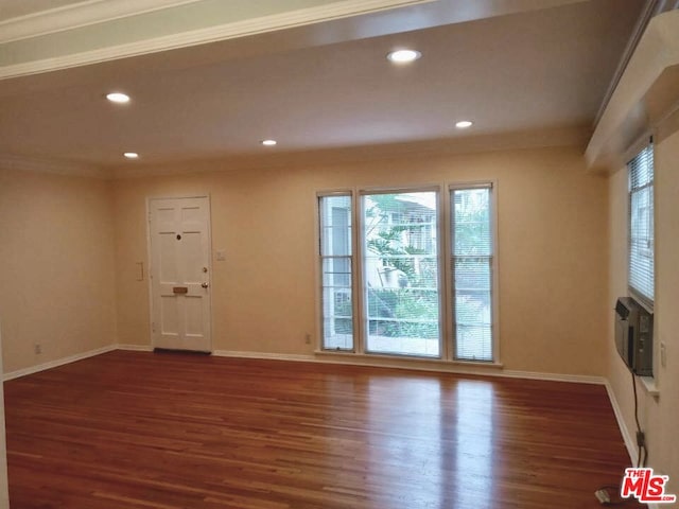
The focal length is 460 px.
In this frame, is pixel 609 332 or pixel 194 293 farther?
pixel 194 293

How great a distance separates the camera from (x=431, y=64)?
2.58 meters

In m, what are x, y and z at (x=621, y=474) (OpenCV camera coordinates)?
(1.70, 1.33, 2.78)

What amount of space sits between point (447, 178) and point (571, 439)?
2727mm

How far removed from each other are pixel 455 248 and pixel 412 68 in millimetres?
2627

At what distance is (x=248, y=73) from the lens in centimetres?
267

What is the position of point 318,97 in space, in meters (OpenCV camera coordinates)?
(-0.14, -1.08, 3.16)

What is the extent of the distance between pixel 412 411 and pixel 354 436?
68 cm

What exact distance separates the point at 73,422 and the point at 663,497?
406 centimetres

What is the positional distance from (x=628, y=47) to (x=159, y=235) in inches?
218

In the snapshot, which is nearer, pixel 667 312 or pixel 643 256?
pixel 667 312

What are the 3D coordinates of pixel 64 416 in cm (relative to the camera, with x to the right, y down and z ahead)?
(-237, 139, 395)

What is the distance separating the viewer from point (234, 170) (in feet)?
18.8

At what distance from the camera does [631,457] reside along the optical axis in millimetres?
2945

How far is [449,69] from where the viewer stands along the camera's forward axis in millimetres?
2674

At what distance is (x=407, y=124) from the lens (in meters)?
4.07

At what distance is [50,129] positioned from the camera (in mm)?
3963

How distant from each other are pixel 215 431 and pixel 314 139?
2.83 metres

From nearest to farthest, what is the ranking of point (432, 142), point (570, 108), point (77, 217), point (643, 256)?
point (643, 256) < point (570, 108) < point (432, 142) < point (77, 217)

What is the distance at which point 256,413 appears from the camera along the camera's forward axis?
12.8ft

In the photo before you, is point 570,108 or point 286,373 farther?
point 286,373

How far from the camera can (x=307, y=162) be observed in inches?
213

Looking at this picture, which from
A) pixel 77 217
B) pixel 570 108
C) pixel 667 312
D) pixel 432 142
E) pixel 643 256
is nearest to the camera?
pixel 667 312
